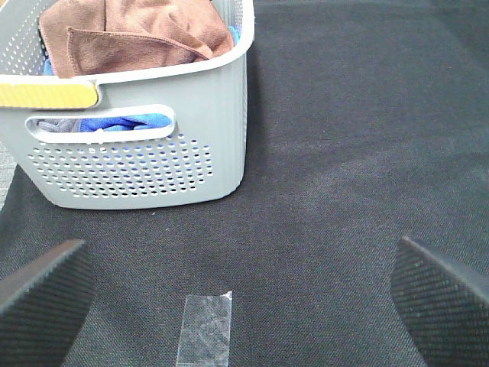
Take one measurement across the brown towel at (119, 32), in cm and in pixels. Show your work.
Real span: about 22.6 cm
Endpoints: (43, 41), (222, 21)
Span in pixels = sqrt((222 - 43)^2 + (41 - 21)^2) = 180 px
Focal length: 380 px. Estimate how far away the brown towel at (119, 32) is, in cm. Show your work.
Distance = focal length * real span / span in pixels = 380 * 22.6 / 180 = 47.7 cm
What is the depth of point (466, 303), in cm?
8.7
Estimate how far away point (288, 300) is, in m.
0.36
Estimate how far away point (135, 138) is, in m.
0.33
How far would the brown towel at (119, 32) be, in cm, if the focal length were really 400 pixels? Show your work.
Distance = focal length * real span / span in pixels = 400 * 22.6 / 180 = 50.2 cm
